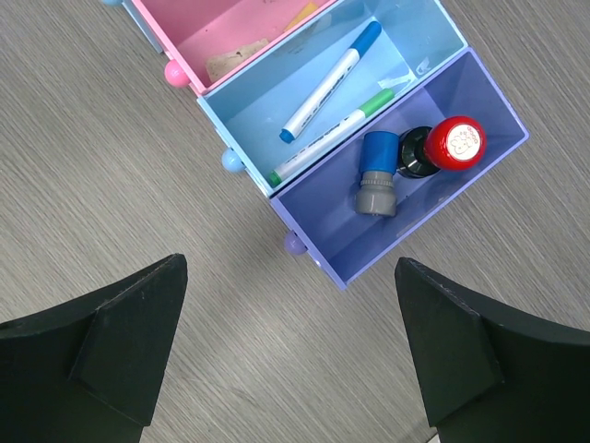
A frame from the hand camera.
Operator: Give the depth of the red cap at pixel x=455, y=143 relative to the camera.
Robot: 23.1 cm
Operator: Does the blue cap at pixel x=380, y=143 measure less than 6 cm from side to side? Answer yes or no.
Robot: yes
